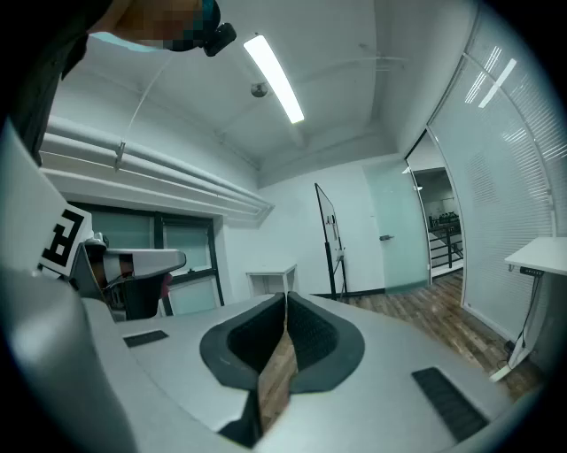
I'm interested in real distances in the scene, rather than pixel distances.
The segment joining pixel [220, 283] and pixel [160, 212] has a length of 4.8 ft.
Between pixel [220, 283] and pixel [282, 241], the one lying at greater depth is pixel [282, 241].
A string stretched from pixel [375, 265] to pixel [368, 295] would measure 1.9 ft.
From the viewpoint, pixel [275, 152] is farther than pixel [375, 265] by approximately 3.3 ft.
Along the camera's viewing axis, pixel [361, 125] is 7.6 ft out.
